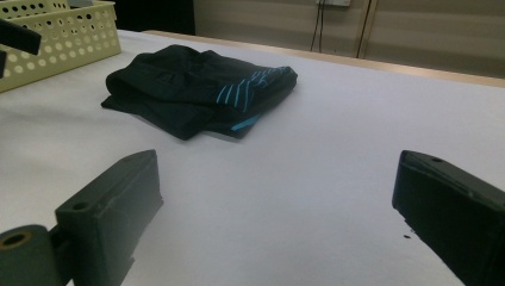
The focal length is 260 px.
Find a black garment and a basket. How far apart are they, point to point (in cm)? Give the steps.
Black garment: at (197, 92), depth ≈ 26.8 cm
Basket: at (78, 31), depth ≈ 39.7 cm
Difference in the image plane ≈ 24.4 cm
Depth difference = 39.7 - 26.8 = 12.9 cm
Straight-line distance = √(difference in the image plane² + depth difference²) = √(24.4² + 12.9²) = 27.6 cm
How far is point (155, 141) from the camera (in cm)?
25.1
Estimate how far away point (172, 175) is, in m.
0.212
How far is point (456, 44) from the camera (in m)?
1.194
